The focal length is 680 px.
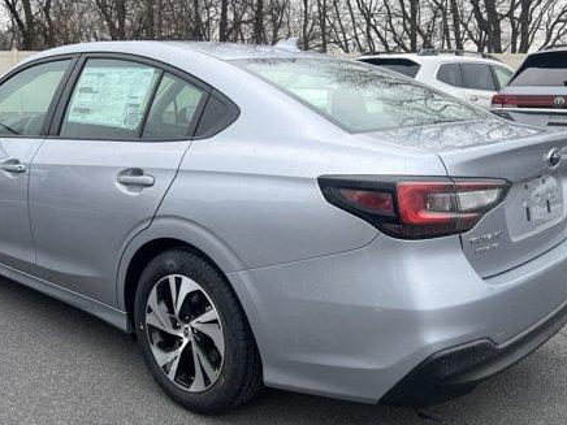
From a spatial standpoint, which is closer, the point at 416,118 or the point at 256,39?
the point at 416,118

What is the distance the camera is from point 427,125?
2.89m

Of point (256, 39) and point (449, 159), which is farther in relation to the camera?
point (256, 39)

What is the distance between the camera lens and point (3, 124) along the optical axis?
12.9 ft

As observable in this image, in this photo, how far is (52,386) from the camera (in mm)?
3109

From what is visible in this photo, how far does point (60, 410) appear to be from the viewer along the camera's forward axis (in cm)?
289

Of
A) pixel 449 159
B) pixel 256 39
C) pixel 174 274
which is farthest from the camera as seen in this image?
pixel 256 39

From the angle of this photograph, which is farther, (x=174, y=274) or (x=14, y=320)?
(x=14, y=320)

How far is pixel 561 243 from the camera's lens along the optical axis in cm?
287

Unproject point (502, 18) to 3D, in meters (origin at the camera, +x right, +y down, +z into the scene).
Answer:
(9.40, -8.32, 29.87)

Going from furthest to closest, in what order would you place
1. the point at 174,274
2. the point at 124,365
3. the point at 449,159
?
the point at 124,365
the point at 174,274
the point at 449,159

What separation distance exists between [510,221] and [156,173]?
142cm

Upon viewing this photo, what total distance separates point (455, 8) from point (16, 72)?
2884cm

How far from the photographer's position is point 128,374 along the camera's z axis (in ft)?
10.7

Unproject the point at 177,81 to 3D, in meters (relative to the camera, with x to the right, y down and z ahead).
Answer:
(-0.47, -0.58, 3.02)

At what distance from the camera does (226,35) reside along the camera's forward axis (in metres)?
27.6

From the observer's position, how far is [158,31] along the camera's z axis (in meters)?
30.1

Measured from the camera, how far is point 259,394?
3032 millimetres

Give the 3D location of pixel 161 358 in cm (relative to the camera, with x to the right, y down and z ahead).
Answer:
(-53, 64, 296)

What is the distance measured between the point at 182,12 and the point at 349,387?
29.0 meters

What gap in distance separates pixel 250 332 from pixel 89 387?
987mm

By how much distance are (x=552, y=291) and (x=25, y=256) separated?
104 inches

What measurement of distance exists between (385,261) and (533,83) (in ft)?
20.1
